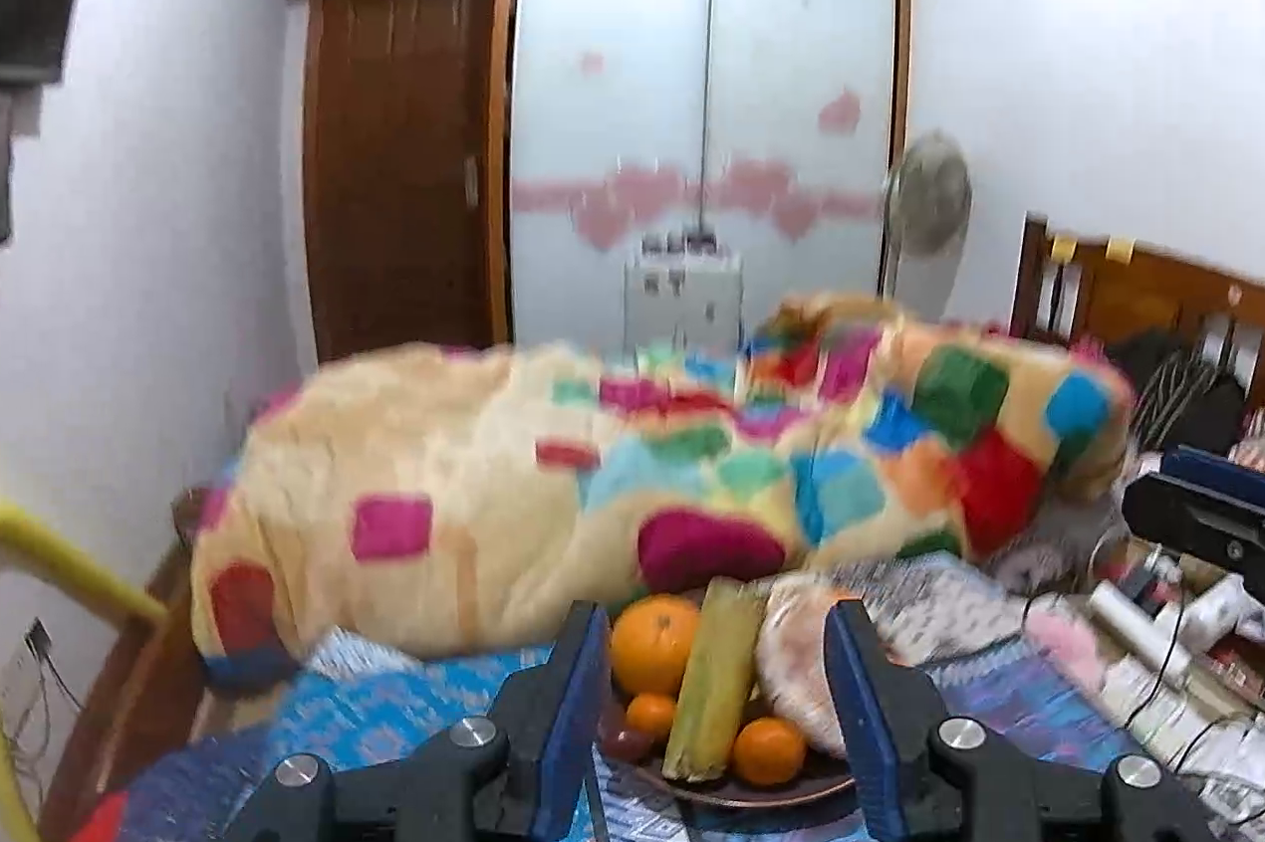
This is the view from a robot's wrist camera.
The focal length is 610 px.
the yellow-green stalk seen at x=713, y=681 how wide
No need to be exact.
Maybe 4 centimeters.

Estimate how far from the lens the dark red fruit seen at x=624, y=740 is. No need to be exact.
The depth is 30 centimeters.

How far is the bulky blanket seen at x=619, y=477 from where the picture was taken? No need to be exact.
Looks like 65 centimeters.

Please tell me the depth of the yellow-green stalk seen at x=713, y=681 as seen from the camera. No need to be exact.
30 centimeters from the camera.

